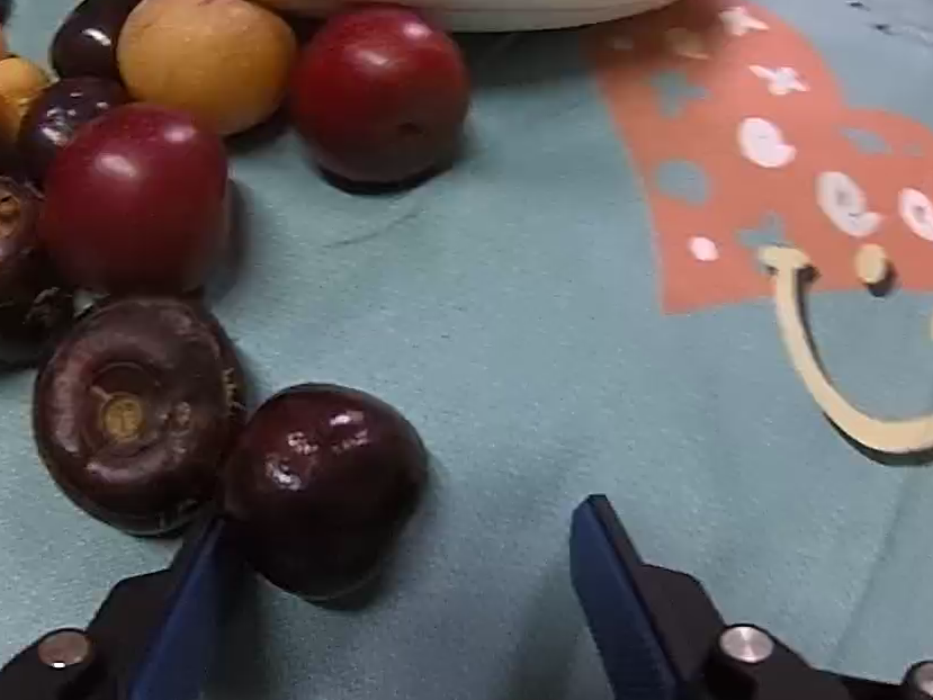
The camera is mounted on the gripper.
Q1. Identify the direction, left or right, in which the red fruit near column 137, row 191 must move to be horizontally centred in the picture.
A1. Right

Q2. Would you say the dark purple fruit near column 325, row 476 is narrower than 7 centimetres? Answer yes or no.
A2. Yes

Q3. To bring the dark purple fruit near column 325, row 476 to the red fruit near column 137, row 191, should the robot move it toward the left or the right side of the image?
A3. Left

